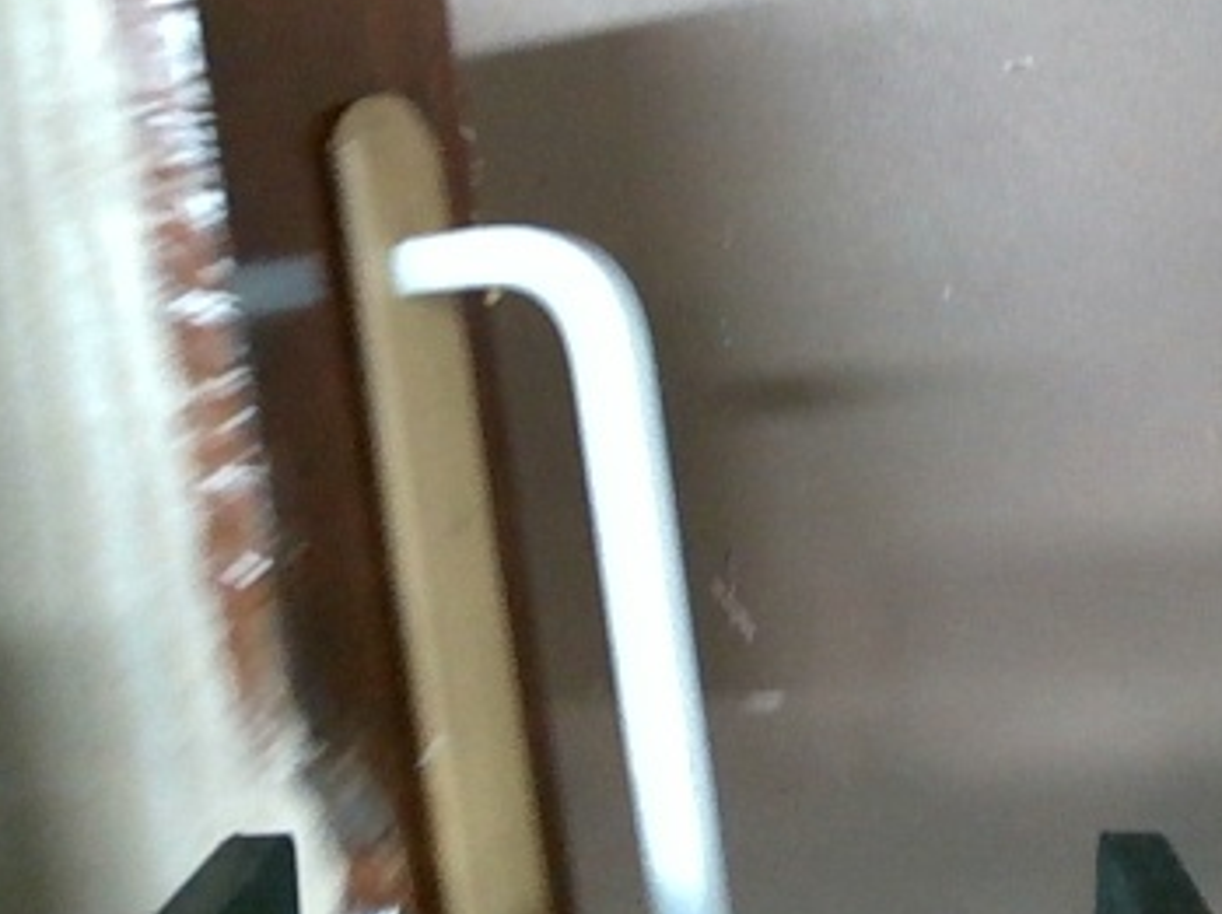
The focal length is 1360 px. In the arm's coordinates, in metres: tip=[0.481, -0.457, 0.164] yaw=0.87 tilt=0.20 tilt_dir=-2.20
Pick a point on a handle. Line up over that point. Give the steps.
Handle: at (653, 649)
Where the gripper would land: (712, 842)
Offset right in the picture ~ -0.006 m
Offset up in the picture ~ 0.025 m
Picture right, in the arm's axes = (cos(yaw), sin(yaw)) = (cos(0.87), sin(0.87)) = (0.645, 0.764)
Picture up, in the arm's axes = (-sin(yaw), cos(yaw)) = (-0.764, 0.645)
Move = offset right * picture right + offset up * picture up = -0.006 * (0.645, 0.764) + 0.025 * (-0.764, 0.645) = (-0.023, 0.012) m
Goal = tip + move = (0.481, -0.457) + (-0.023, 0.012) = (0.458, -0.445) m
Length of the move = sqrt((-0.023)**2 + 0.012**2) = 0.026 m
Already lined up (within 0.02 m)? 0.026 >= 0.02, so no
